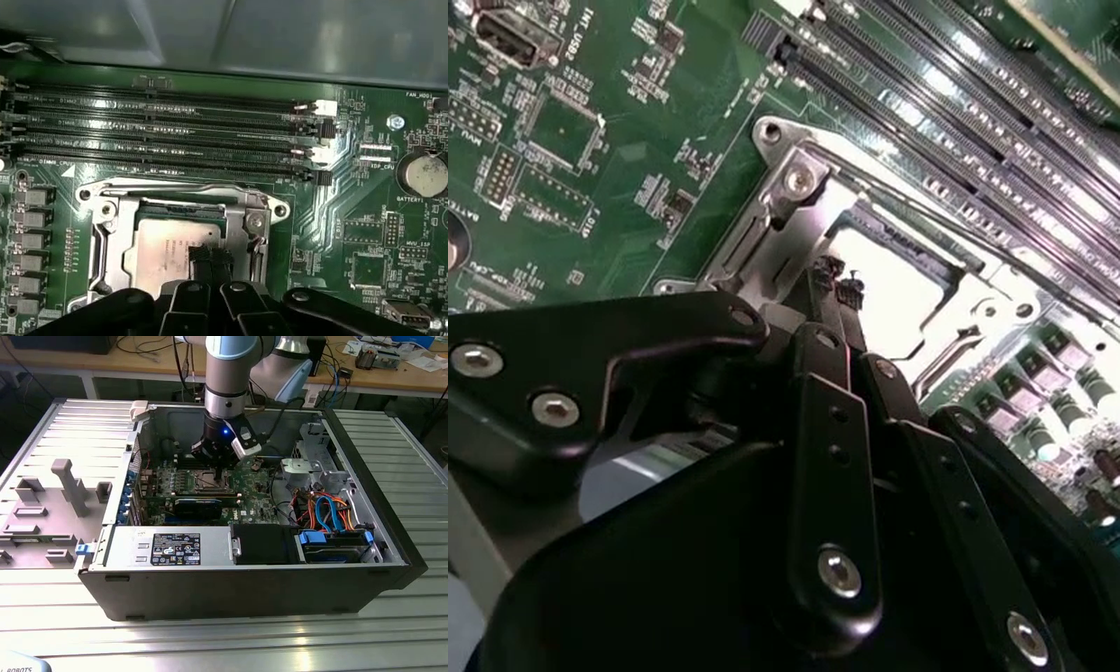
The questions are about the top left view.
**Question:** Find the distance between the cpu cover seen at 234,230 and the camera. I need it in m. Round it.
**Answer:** 0.16 m.

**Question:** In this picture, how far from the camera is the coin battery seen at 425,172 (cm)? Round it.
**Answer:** 16 cm.

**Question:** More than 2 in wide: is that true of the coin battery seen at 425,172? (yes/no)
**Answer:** No.

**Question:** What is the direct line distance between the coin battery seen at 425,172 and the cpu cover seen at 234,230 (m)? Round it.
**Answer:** 0.09 m.

